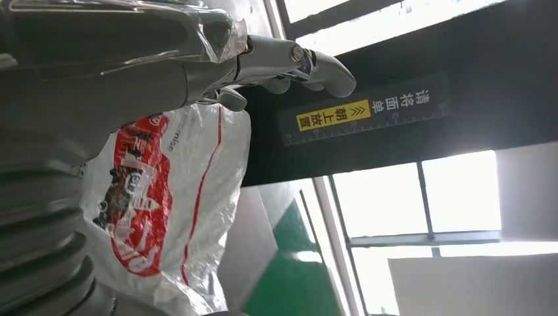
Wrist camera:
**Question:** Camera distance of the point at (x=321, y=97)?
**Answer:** The depth is 36.5 centimetres.

